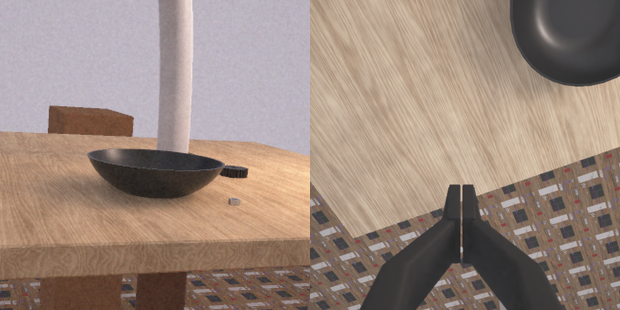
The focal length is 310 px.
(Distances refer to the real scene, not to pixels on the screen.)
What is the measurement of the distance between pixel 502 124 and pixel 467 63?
99mm

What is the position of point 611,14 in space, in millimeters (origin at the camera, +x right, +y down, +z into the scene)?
(176, -168, 375)

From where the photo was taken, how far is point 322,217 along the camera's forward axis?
158.5 cm

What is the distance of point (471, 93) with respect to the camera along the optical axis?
425 mm

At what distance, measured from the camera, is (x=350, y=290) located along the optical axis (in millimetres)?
1832

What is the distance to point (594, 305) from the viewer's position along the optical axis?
6.107 feet

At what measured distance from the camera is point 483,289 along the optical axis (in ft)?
5.948

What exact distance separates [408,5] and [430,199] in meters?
0.286

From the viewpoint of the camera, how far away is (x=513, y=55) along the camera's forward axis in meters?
0.401

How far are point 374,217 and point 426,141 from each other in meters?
0.172

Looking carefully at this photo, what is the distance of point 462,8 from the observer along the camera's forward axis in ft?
1.235

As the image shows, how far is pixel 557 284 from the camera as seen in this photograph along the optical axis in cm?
178.6

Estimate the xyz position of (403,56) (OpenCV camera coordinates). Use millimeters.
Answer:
(-79, -128, 403)

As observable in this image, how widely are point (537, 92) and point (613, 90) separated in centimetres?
10.0

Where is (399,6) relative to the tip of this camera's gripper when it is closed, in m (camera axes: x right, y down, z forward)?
(-0.078, -0.205, 0.222)

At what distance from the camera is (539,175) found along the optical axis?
1.462 meters

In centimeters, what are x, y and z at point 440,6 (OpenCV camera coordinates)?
(-2.9, -18.0, 37.6)

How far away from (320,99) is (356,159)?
0.102 metres

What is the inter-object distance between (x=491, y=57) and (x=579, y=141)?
17.8 cm
